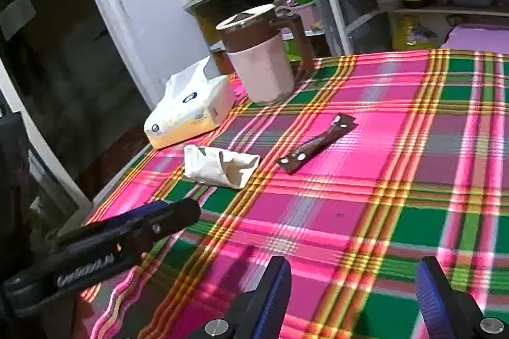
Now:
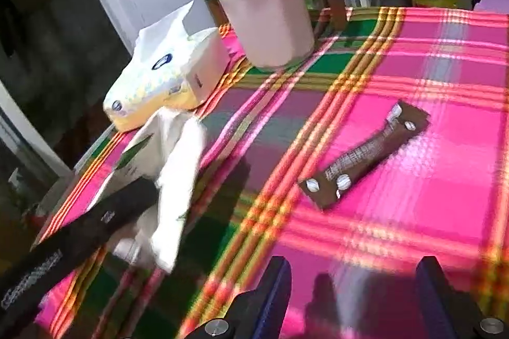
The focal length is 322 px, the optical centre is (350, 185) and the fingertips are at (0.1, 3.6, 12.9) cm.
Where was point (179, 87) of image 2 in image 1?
[203, 114]
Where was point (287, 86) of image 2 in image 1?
[275, 113]
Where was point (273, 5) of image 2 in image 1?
[264, 60]
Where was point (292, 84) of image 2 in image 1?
[277, 111]
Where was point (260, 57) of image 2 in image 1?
[257, 96]
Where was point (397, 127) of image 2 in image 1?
[335, 128]
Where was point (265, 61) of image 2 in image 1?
[261, 98]
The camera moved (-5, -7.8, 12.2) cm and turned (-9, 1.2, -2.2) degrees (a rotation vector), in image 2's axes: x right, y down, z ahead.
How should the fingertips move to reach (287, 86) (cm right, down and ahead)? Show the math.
In image 1: (275, 113)
Lens distortion: small
Corrected for the turn = (275, 113) rotated by (9, -1.2, 2.2) degrees = (268, 54)
Disparity in y = 54 - 86 = -32 px
Pixels from centre = 54 - 185 = -131 px
Depth = (focal length × move down - pixels from centre × move ahead) / disparity = (322 × (-7.8) - (-131) × 12.2) / (-32) = (-2511.6 - (-1598.2)) / (-32) = -913.4 / (-32) = 28.5 cm
Right of the camera ≈ -5.8 cm
Down from the camera ≈ -9.2 cm
From the fingertips = (right, down, depth) - fingertips = (-5.8, -9.2, 28.5) - (0.1, 3.6, 12.9) = (-5.9, -12.8, 15.6) cm
Between the fingers? no
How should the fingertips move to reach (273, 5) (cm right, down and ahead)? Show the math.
In image 1: (264, 60)
Lens distortion: too large to triangulate
Depth by eye ≈ 24.7 cm
Right of the camera ≈ -6.9 cm
Down from the camera ≈ -16.0 cm
From the fingertips = (right, down, depth) - fingertips = (-6.9, -16.0, 24.7) - (0.1, 3.6, 12.9) = (-7.0, -19.6, 11.8) cm
Between the fingers? no
